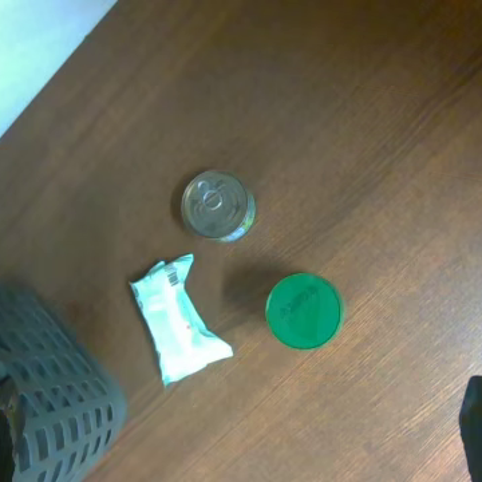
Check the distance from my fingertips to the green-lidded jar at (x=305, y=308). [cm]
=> 28.6 centimetres.
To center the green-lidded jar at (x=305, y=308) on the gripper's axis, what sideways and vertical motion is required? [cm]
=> Right by 5.2 centimetres, down by 13.8 centimetres.
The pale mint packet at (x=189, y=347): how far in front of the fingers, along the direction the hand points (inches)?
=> 11.5 inches.
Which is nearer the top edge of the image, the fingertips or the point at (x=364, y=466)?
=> The fingertips.
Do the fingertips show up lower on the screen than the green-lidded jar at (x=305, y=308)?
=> Yes.
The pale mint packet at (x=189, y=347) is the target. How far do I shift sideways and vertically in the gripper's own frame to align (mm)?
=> Left by 59 millimetres, down by 218 millimetres.
